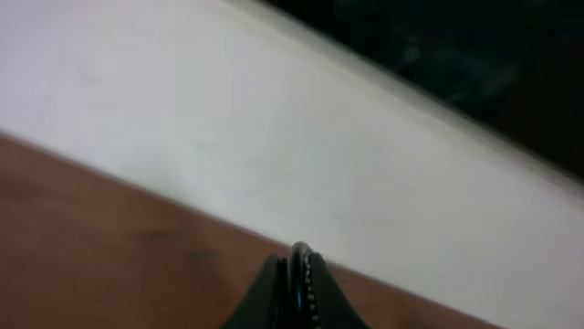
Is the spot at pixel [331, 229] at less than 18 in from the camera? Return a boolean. False
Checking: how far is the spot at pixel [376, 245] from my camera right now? Roughly 24.2 in.
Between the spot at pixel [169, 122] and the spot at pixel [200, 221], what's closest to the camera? The spot at pixel [169, 122].
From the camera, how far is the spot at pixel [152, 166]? Roughly 20.8 in.
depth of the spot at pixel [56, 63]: Roughly 17.2 in.
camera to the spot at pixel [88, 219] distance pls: Roughly 18.3 in.
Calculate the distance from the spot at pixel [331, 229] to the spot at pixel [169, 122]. Roughly 14.2 in.
